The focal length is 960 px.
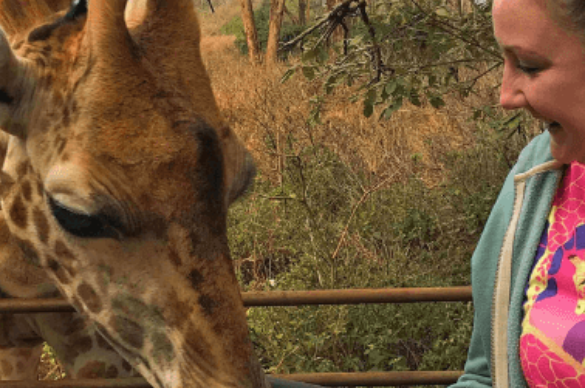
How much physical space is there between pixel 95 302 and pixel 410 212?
454 centimetres

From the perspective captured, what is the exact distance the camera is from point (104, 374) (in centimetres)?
326

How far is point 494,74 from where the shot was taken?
11.1 m

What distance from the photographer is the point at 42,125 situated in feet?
7.58

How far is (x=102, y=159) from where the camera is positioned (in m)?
2.17

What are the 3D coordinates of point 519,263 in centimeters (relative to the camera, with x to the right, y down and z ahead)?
(40, 12, 166)

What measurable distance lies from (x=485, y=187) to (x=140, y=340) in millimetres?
4743

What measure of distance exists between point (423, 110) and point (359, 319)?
5260 mm

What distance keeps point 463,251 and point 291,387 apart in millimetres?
3937

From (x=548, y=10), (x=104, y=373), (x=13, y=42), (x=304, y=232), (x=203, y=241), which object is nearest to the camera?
(x=548, y=10)

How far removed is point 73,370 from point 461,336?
2336 millimetres

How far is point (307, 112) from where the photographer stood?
30.7 feet

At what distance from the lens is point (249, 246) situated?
22.3ft

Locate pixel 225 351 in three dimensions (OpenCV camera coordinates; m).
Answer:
(-0.15, 0.34, 2.12)

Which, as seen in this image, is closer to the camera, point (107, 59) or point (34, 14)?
point (107, 59)

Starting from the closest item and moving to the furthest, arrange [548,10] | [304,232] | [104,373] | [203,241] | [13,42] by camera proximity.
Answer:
1. [548,10]
2. [203,241]
3. [13,42]
4. [104,373]
5. [304,232]

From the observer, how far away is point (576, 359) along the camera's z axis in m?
1.52

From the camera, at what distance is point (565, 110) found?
4.87 ft

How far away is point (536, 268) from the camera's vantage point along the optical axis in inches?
64.9

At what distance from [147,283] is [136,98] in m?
0.42

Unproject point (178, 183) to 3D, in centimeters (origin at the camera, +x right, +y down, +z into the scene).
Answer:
(-25, -2, 213)

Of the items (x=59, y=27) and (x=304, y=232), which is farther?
(x=304, y=232)

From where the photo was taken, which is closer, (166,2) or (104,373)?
(166,2)
